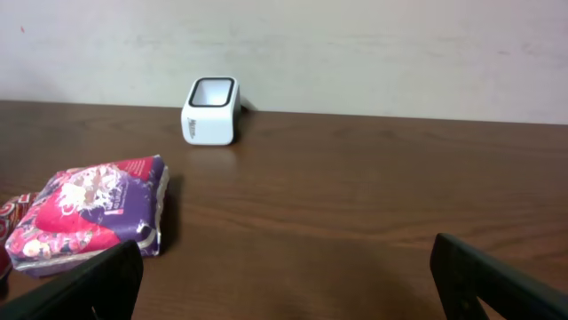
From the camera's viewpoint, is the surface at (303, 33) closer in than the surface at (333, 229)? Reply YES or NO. NO
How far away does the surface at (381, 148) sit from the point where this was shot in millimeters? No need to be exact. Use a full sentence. The z-distance from the camera to the surface at (381, 148) is 476 mm.
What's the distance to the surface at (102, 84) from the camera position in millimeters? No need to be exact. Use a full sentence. The estimated depth of the surface at (102, 84) from the camera is 636 mm.
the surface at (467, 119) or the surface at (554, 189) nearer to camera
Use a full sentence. The surface at (467, 119) and the surface at (554, 189) differ in depth, and the closer of them is the surface at (554, 189).
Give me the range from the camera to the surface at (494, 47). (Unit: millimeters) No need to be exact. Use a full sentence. In this image, the depth of the surface at (494, 47) is roughly 492 mm.
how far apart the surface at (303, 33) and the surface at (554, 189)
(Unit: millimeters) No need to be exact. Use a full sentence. The distance separating the surface at (303, 33) and the surface at (554, 189) is roughly 443 mm.
